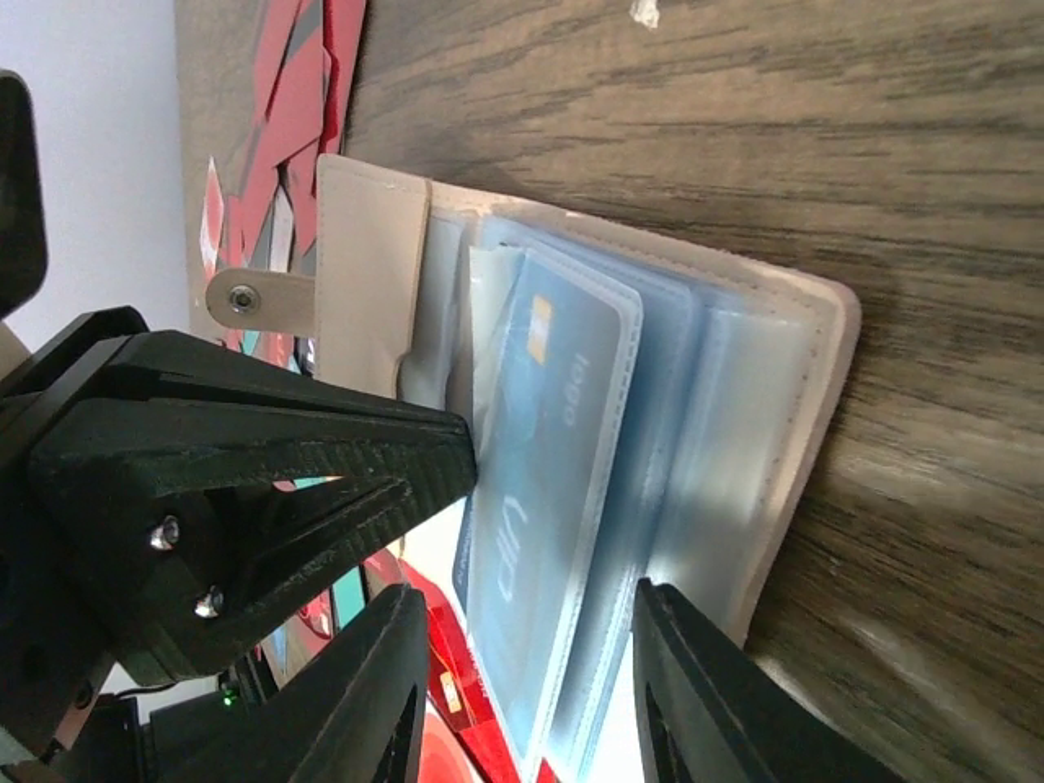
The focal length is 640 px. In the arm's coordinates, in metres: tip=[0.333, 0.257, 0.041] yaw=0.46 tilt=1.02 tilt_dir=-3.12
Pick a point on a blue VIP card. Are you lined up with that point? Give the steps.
Blue VIP card: pixel (571, 322)
Where the gripper would land if lowered straight down: (585, 605)
Error right in the image: about -0.003 m
Error up in the image: about 0.045 m
Image right, in the arm's axes = (cos(yaw), sin(yaw)) = (cos(0.46), sin(0.46)) = (0.896, 0.444)
Image up, in the arm's axes = (-sin(yaw), cos(yaw)) = (-0.444, 0.896)
Move = error right * image right + error up * image up = -0.003 * (0.896, 0.444) + 0.045 * (-0.444, 0.896) = (-0.023, 0.039) m
New position = tip + move = (0.333, 0.257) + (-0.023, 0.039) = (0.310, 0.296) m
Length of the move = sqrt((-0.023)^2 + 0.039^2) = 0.045 m
Lined up (within 0.02 m)? 0.045 >= 0.02, so no
